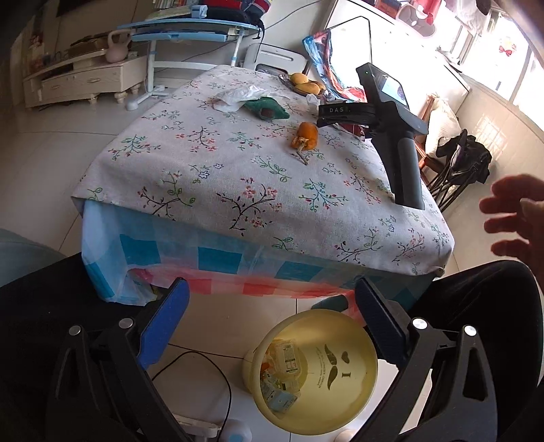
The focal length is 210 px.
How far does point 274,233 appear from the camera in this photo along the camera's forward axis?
0.628ft

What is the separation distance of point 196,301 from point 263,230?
0.403m

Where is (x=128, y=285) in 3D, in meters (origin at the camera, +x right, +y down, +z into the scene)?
(-0.214, 0.097, 0.251)

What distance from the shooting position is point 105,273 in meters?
0.190

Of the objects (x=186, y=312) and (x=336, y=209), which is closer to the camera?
(x=336, y=209)

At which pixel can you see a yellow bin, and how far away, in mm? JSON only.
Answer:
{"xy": [315, 374], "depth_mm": 396}

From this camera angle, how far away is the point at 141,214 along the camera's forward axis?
0.596ft

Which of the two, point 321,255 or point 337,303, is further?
point 337,303

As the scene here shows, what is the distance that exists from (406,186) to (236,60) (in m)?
1.294

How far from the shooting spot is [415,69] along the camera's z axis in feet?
2.737

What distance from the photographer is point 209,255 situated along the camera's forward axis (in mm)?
250

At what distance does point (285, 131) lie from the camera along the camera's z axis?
0.910 feet

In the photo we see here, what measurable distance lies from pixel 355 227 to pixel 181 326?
0.464 meters

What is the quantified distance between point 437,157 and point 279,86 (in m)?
1.200

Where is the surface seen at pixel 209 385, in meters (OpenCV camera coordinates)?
(-0.144, 0.386, 0.363)

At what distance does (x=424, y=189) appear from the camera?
305 mm

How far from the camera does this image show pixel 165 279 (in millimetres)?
317

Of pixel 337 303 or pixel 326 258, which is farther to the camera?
pixel 337 303
